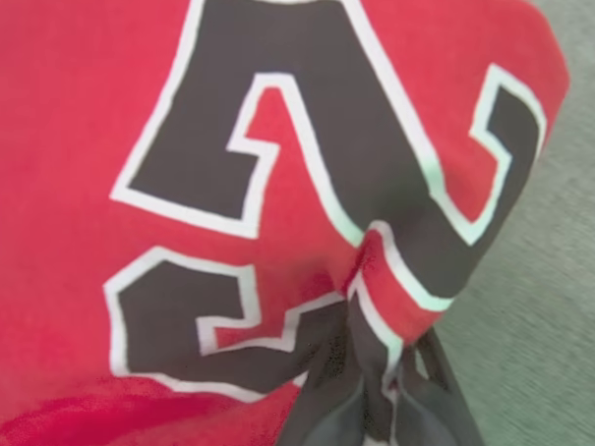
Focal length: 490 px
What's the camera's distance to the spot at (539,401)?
127 mm
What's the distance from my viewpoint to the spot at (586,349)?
127 mm
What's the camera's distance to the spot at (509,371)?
129 mm
